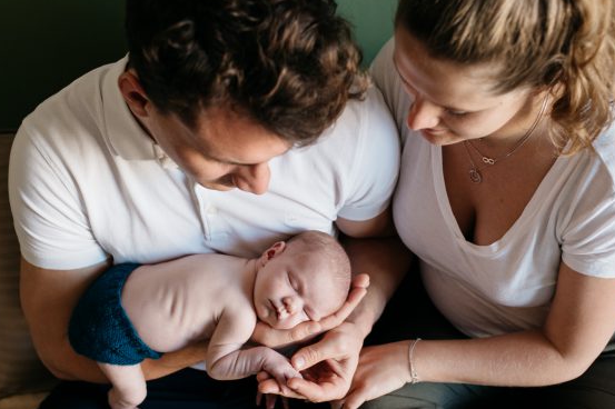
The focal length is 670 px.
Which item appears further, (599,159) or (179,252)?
(179,252)

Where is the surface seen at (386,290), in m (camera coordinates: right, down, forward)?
(0.16, 0.17, 1.33)

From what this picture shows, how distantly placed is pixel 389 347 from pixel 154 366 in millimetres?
449

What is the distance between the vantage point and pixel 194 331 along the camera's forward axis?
1.17 meters

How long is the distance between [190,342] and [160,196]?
0.92ft

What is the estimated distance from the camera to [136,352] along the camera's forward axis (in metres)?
1.14

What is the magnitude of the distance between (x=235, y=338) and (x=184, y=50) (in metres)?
0.53

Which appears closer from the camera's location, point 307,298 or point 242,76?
point 242,76

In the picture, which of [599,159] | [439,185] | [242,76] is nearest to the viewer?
[242,76]

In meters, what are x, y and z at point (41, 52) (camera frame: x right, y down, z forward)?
(-0.55, -0.31, 1.38)

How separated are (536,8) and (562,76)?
0.12 m

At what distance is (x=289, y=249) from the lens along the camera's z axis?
45.7 inches

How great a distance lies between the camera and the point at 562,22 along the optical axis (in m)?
0.84

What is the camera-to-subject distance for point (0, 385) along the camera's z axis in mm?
1453

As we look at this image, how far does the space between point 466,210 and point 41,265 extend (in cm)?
75

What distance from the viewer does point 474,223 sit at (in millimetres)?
1191

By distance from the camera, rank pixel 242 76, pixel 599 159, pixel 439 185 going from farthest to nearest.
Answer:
1. pixel 439 185
2. pixel 599 159
3. pixel 242 76

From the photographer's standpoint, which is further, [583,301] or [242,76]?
[583,301]

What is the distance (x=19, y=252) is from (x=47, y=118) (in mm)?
433

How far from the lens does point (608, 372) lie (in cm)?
127

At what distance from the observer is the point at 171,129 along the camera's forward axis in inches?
36.1

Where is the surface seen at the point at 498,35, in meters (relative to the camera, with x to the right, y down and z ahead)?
(0.23, -0.21, 0.83)

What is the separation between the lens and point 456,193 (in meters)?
1.19
